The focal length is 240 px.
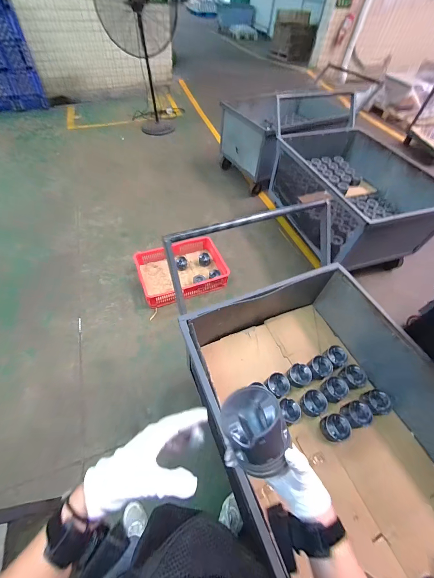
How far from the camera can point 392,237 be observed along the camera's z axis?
5.003ft

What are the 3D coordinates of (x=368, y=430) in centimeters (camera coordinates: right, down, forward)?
(60.0, 55.9, 101.2)

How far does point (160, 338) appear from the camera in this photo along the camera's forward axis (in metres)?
1.491

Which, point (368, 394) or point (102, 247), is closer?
point (368, 394)

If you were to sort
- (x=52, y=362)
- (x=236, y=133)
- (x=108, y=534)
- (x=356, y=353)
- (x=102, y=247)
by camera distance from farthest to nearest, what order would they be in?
1. (x=236, y=133)
2. (x=102, y=247)
3. (x=52, y=362)
4. (x=356, y=353)
5. (x=108, y=534)

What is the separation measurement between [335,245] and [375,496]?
48.43 inches

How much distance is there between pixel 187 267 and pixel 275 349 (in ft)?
3.196

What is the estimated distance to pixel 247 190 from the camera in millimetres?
2435

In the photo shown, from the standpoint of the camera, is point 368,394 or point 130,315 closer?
point 368,394

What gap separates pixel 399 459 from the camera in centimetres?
97.8

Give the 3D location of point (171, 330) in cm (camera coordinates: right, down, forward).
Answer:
(-29.5, 25.3, 152.5)

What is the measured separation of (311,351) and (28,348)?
1.622 m

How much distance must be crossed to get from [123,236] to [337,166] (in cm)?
193.7

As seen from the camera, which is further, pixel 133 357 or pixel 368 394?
pixel 133 357

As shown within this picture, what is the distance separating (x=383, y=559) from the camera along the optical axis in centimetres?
81.0

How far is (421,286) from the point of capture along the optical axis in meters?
1.761

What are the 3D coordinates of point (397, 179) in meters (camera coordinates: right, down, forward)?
(1.325, -0.822, 1.789)

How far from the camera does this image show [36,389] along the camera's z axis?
1317 millimetres

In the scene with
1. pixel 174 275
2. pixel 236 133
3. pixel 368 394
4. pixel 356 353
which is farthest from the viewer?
pixel 236 133

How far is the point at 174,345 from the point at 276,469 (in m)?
1.194

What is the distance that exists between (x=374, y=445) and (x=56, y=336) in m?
1.736

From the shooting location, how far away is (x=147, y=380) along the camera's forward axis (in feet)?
4.562

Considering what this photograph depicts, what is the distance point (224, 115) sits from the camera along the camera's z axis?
230.4cm
